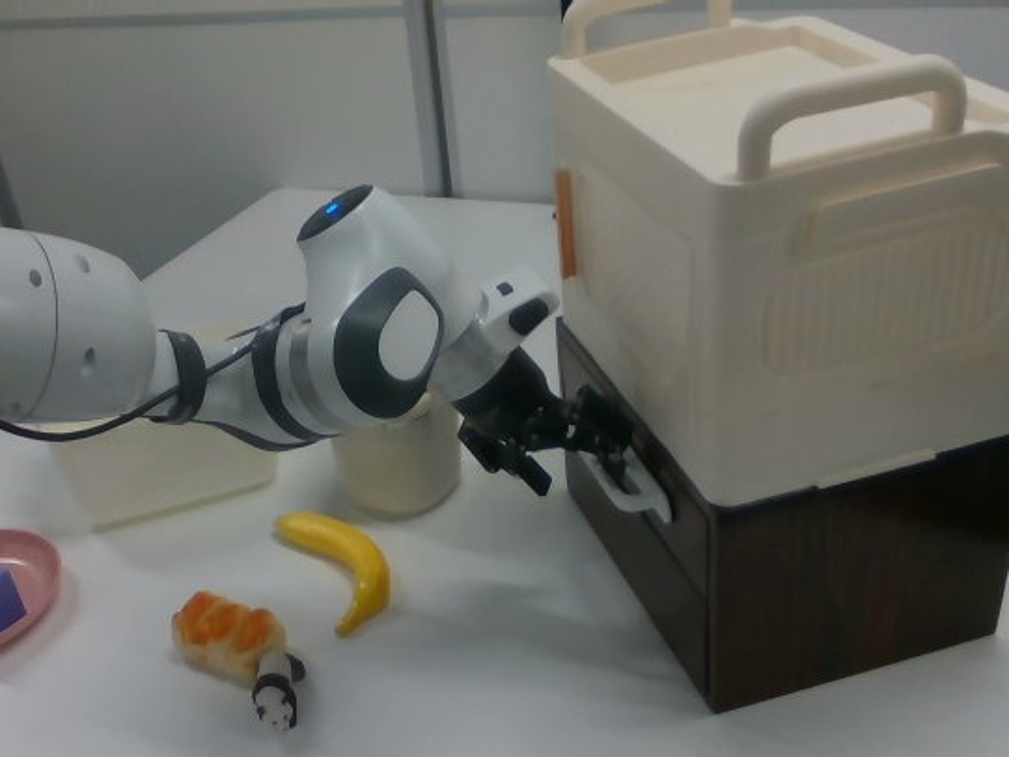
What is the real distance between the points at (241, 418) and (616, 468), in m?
0.32
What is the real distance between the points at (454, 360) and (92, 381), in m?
0.32
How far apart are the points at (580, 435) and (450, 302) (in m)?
0.17
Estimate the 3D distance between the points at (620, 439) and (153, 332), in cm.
42.1
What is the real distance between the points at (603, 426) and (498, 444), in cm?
13.3
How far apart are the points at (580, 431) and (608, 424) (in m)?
0.03
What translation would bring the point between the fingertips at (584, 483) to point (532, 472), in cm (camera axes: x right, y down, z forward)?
-4.5, -1.0, 1.9
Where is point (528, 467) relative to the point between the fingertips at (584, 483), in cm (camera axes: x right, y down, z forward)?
-4.8, -1.5, 1.6
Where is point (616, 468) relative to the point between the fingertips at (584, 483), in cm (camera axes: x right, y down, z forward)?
1.9, -1.4, -5.0
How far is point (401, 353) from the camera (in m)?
0.79
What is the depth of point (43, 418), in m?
0.64
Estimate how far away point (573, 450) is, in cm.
94.2
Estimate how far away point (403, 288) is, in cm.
80.2
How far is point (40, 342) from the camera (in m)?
0.60
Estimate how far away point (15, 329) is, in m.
0.59
